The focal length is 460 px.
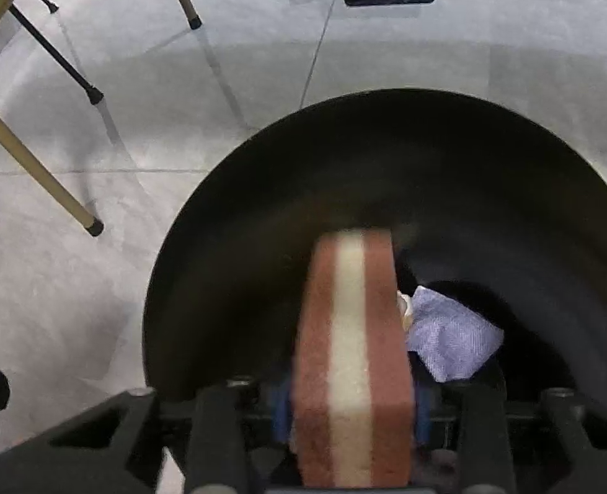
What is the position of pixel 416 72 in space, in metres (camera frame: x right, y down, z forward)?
(0.154, -0.244, 0.596)

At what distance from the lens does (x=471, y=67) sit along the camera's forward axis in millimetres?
582

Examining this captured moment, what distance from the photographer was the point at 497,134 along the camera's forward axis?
0.699 ft

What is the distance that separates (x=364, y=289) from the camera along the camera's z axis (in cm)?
12.8

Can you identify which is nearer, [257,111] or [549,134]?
[549,134]

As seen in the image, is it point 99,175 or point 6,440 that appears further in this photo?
point 99,175

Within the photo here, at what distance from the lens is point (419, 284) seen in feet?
1.330

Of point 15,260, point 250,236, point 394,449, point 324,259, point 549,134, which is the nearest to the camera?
point 394,449

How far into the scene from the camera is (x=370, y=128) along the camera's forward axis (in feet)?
0.785

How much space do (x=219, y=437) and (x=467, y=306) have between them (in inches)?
13.69

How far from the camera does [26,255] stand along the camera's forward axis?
616mm

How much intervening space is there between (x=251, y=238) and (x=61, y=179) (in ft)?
1.831

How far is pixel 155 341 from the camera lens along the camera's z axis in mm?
195

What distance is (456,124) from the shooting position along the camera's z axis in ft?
0.733

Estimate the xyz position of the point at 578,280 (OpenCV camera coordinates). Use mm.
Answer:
(144, 17, 211)

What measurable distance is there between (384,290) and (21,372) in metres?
0.595

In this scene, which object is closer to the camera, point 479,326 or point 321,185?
point 321,185

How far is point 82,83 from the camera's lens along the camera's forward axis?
2.323 feet

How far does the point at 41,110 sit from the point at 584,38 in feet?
3.237

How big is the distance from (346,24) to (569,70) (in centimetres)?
35.2

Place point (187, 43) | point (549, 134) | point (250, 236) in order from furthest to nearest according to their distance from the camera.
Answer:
point (187, 43)
point (250, 236)
point (549, 134)

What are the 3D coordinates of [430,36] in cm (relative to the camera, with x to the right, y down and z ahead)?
(18.5, -31.8, 62.6)

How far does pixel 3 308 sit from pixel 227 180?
562 mm
